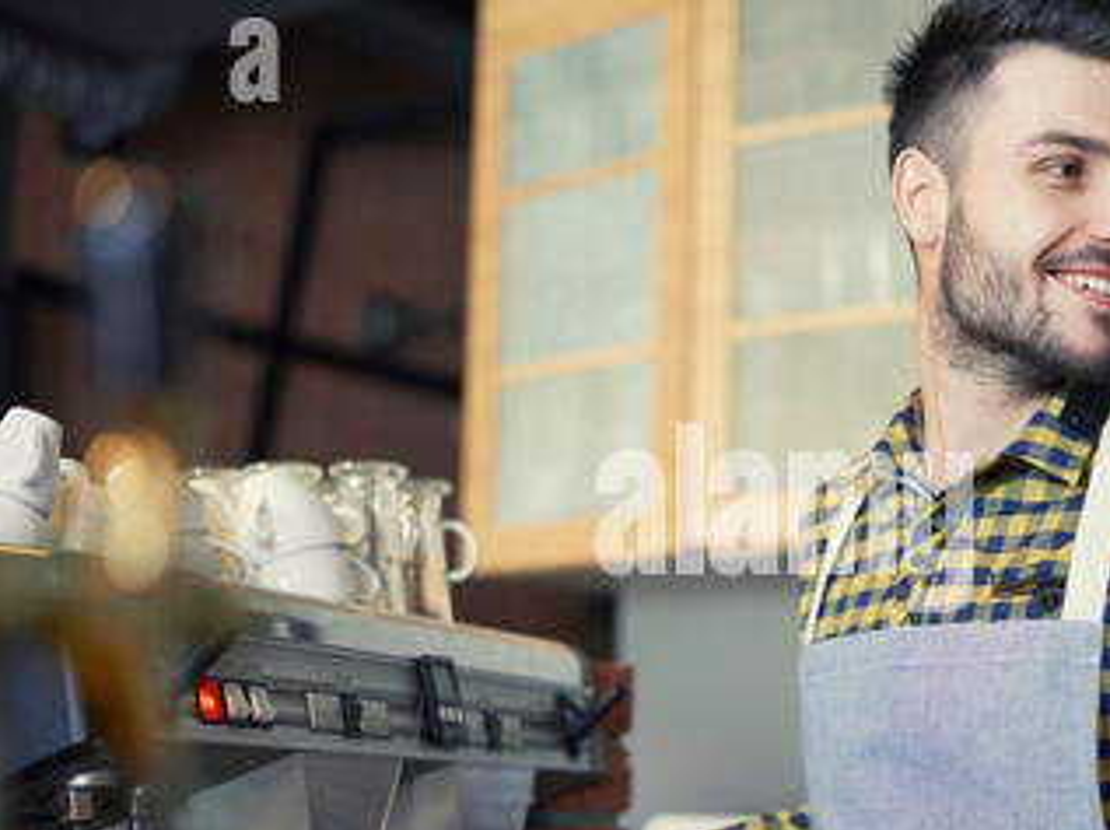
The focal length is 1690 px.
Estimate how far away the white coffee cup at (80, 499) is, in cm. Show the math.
Edges: (79, 461), (66, 551)
True size ≈ 4.5 cm
Size in the image = sqrt((79 - 66)^2 + (551 - 461)^2) = 91 px
Depth = focal length * true size / size in the image = 1690 * 4.5 / 91 = 83.6 cm
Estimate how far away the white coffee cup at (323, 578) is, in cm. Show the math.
Edges: (251, 570), (381, 586)
True size ≈ 8.2 cm
Size in the image = sqrt((381 - 251)^2 + (586 - 570)^2) = 131 px
Depth = focal length * true size / size in the image = 1690 * 8.2 / 131 = 105.8 cm
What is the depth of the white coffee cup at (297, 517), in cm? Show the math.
Edges: (238, 528), (342, 528)
True size ≈ 6.5 cm
Size in the image = 342 - 238 = 104 px
Depth = focal length * true size / size in the image = 1690 * 6.5 / 104 = 105.6 cm
